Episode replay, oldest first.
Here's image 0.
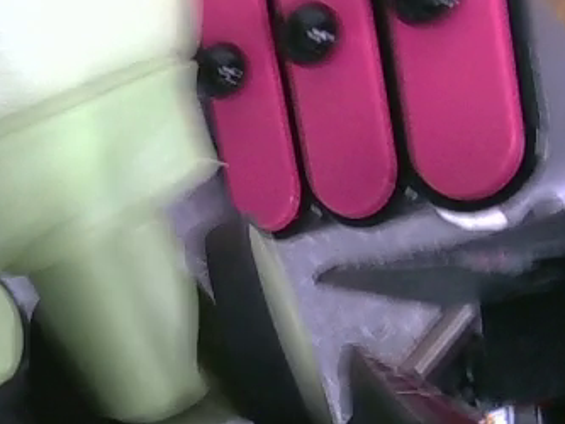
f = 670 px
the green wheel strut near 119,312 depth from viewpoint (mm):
112
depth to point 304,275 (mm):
451
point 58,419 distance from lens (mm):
123
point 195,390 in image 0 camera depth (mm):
125
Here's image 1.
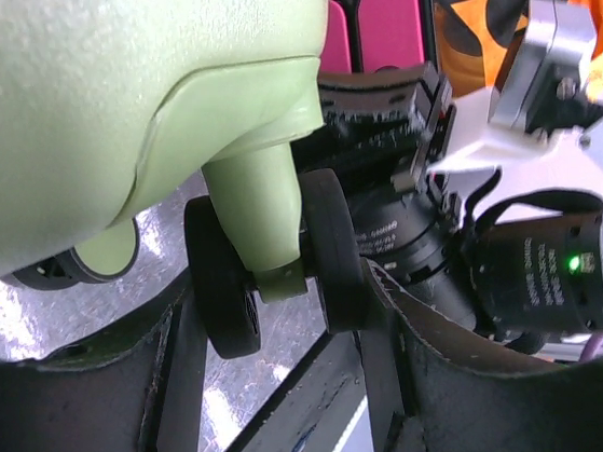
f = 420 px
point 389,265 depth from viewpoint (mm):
220
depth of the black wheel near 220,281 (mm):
124
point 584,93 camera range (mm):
144
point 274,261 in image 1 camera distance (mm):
125
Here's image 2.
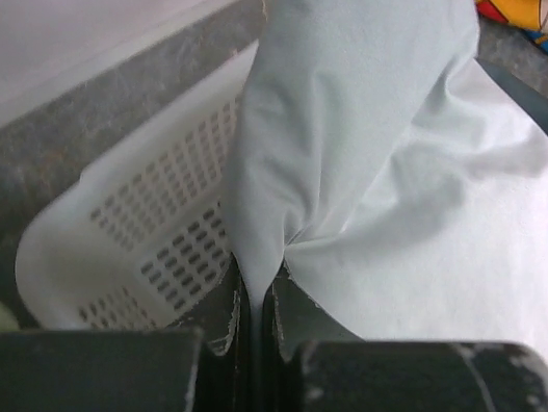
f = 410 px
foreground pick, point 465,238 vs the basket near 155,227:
point 465,238
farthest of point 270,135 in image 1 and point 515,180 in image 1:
point 515,180 in image 1
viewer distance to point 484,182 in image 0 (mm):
303
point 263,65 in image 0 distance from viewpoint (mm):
359
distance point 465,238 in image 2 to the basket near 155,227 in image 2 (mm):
216
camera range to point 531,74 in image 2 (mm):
435
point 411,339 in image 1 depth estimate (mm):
86
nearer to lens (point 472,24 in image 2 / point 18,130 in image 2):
point 472,24 in image 2
